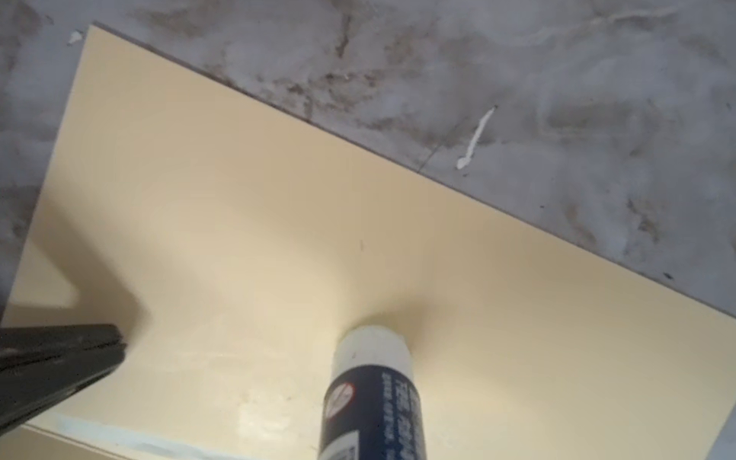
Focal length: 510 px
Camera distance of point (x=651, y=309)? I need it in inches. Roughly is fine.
Point (x=651, y=309) sits about 6 inches away.
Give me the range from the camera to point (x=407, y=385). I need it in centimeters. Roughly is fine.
13 centimeters or so.
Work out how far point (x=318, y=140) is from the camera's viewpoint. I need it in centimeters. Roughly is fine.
It's roughly 14 centimeters from the lens.
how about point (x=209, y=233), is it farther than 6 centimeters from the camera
Yes.
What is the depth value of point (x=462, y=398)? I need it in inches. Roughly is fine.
It's 6 inches away.
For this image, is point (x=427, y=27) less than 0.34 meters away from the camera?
Yes.
